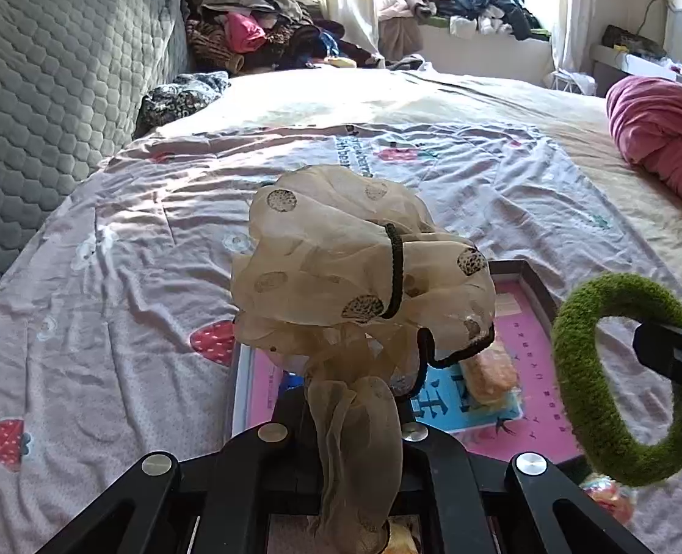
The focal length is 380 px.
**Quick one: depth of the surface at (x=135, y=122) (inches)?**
35.8 in.

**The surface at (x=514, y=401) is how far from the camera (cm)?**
29.0 cm.

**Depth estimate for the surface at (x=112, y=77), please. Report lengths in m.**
0.783 m.

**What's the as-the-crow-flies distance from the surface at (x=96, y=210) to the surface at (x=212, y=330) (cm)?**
35.0 cm.

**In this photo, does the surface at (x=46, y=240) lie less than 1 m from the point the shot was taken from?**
Yes.

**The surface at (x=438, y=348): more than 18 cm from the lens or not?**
No.

